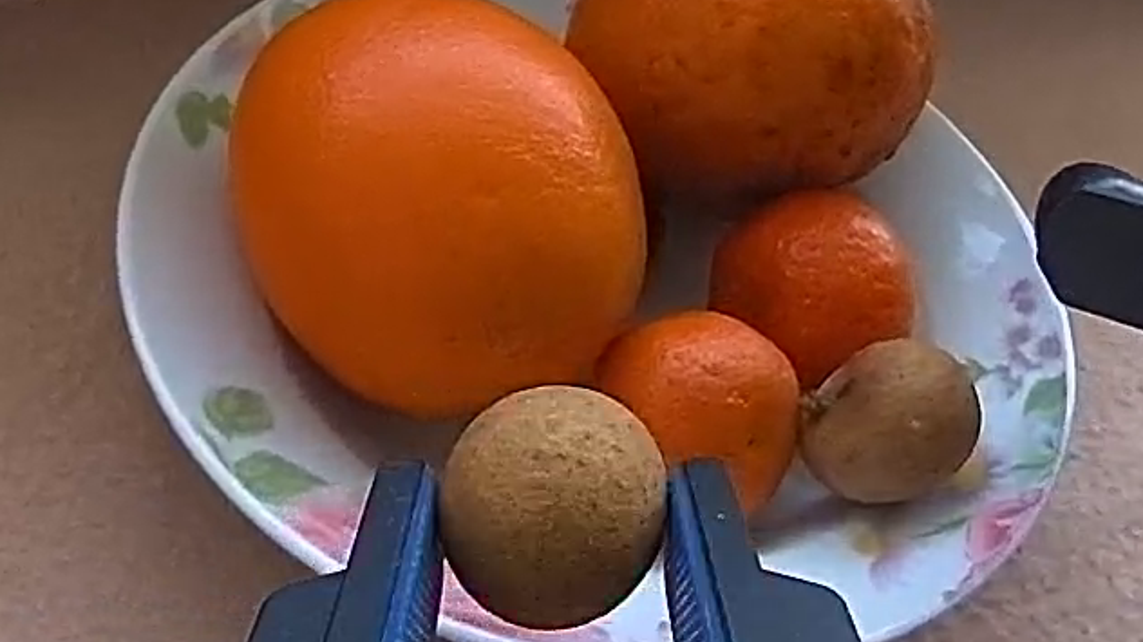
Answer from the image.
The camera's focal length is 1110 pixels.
**Rotate the picture 90 degrees clockwise: which edge, top or bottom, is the plate seen at (288, 443) now closer to?**
Top.

**Rotating the image by a half turn, which half holds the plate seen at (288, 443), left or right?**
Right.

